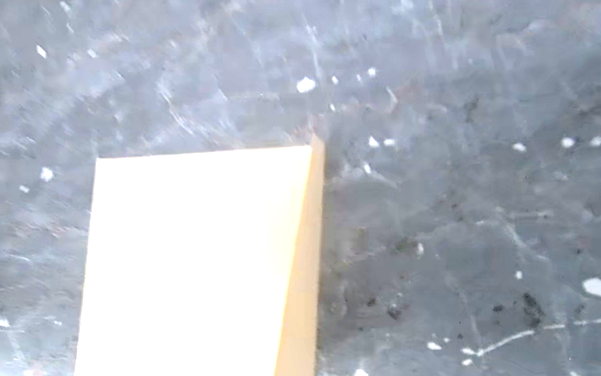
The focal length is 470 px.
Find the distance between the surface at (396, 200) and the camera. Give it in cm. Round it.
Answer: 20
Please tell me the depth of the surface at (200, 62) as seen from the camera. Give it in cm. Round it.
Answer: 23
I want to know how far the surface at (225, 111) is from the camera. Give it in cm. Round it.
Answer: 22
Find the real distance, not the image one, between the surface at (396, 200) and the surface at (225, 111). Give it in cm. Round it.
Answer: 8
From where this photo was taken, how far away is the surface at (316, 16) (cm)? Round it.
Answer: 22
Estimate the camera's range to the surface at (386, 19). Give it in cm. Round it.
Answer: 22
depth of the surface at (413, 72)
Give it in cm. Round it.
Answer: 21
